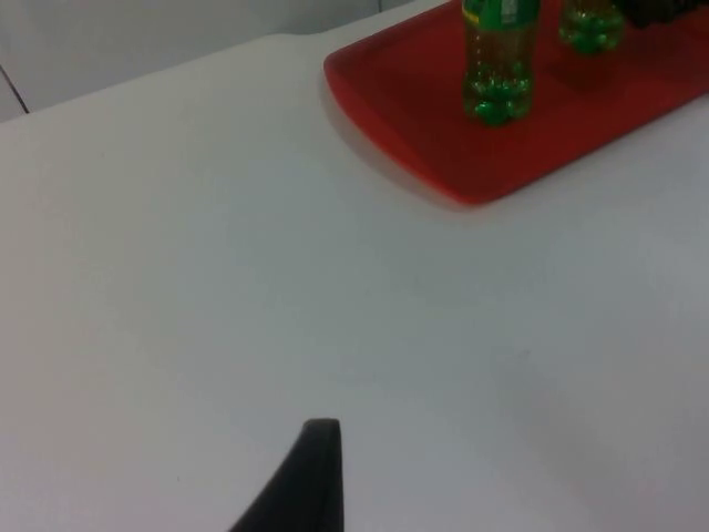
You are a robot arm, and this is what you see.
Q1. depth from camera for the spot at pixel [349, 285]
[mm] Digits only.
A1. 511

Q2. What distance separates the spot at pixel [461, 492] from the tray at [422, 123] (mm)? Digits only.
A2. 341

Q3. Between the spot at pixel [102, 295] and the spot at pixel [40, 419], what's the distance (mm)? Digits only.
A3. 107

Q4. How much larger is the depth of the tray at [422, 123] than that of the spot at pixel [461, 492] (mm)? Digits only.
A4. 213

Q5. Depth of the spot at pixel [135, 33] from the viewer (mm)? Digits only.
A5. 686

